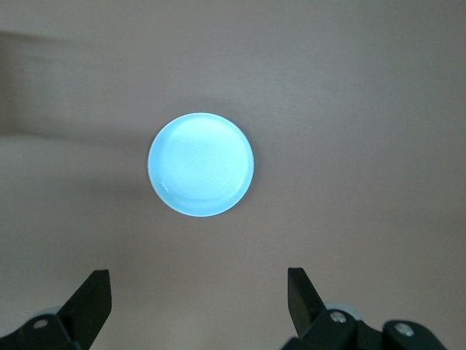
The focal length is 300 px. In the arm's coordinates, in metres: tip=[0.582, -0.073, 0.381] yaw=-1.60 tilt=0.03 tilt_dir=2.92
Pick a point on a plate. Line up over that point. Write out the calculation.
Plate: pixel (200, 155)
Where the gripper would land: (212, 166)
Offset right in the picture ≈ -0.021 m
Offset up in the picture ≈ 0.020 m
Picture right, in the arm's axes = (cos(yaw), sin(yaw)) = (cos(-1.60), sin(-1.60)) = (-0.029, -1.000)
Picture up, in the arm's axes = (-sin(yaw), cos(yaw)) = (1.000, -0.029)
Move = offset right * picture right + offset up * picture up = -0.021 * (-0.029, -1.000) + 0.020 * (1.000, -0.029) = (0.021, 0.020) m
New position = tip + move = (0.582, -0.073) + (0.021, 0.020) = (0.603, -0.053) m
Distance to move = sqrt(0.021^2 + 0.020^2) = 0.029 m
Lined up to begin with (within 0.02 m)? 0.029 >= 0.02, so no
